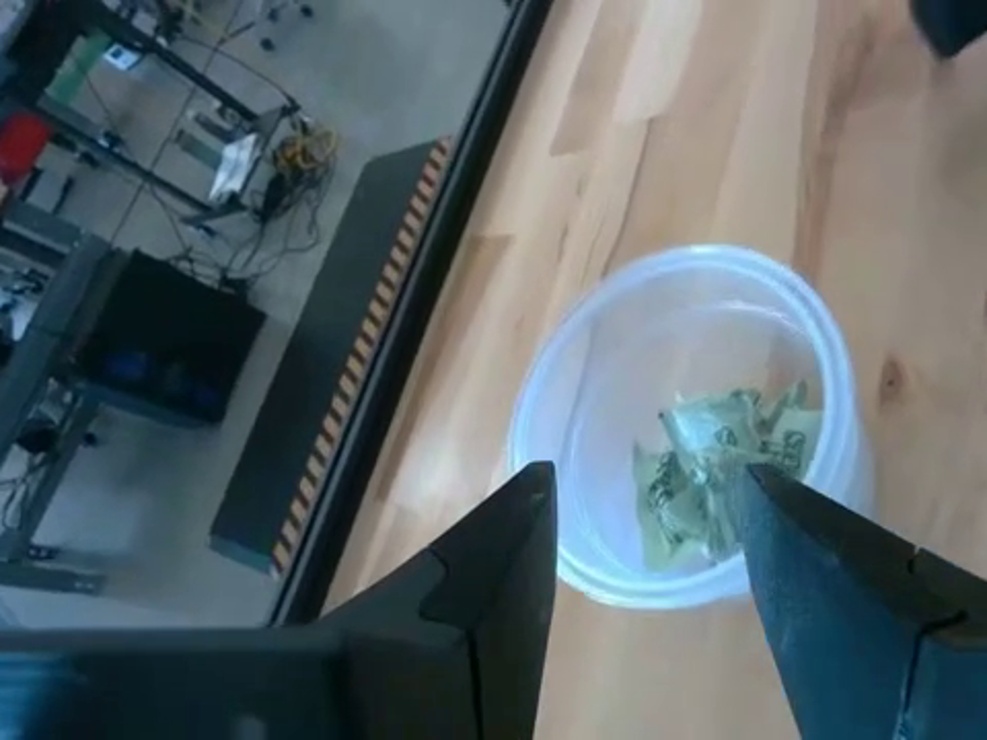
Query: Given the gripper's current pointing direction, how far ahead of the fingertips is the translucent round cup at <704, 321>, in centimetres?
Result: About 12.0 centimetres, forward only.
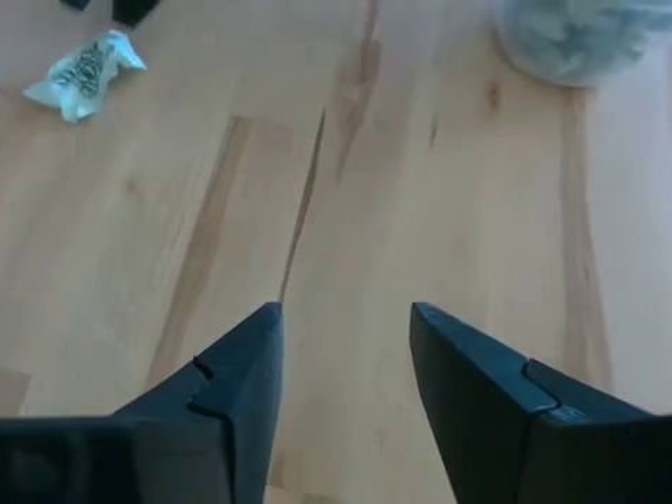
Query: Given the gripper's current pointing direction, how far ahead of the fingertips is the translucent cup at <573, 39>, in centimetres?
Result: About 13.3 centimetres, forward only.
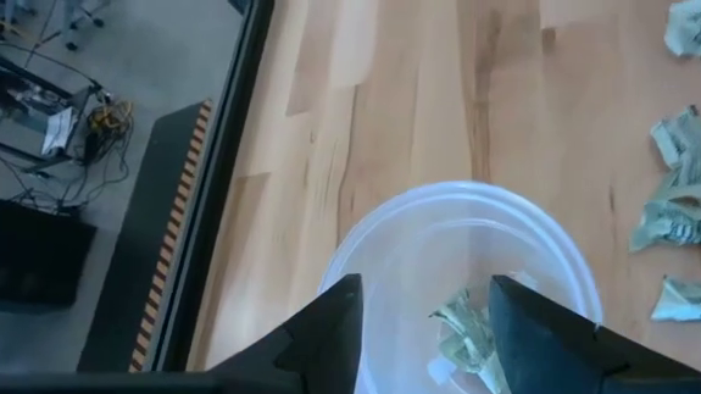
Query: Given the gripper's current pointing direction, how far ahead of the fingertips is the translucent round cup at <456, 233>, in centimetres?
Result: About 6.8 centimetres, forward only.
